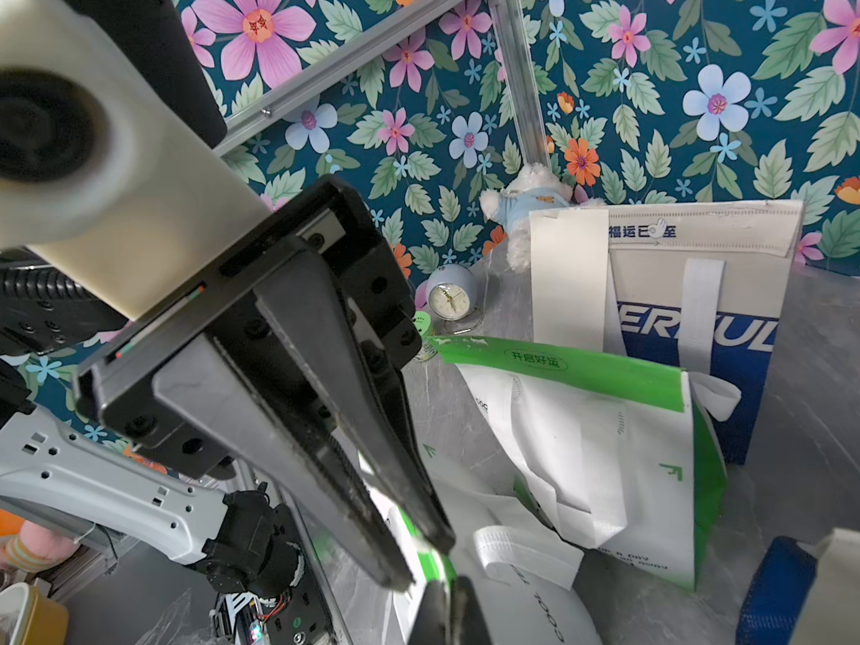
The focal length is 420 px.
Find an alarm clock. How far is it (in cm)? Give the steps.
Pixel: (453, 299)
Opposite edges: (428, 292), (476, 292)
Size in the image = 476 - 428 = 48 px
Actual size ≈ 8.0 cm
Depth = focal length · actual size / size in the image = 420 · 8.0 / 48 = 70.0 cm
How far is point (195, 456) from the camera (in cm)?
12.0
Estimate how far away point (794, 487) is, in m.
0.41
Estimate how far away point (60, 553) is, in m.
0.71
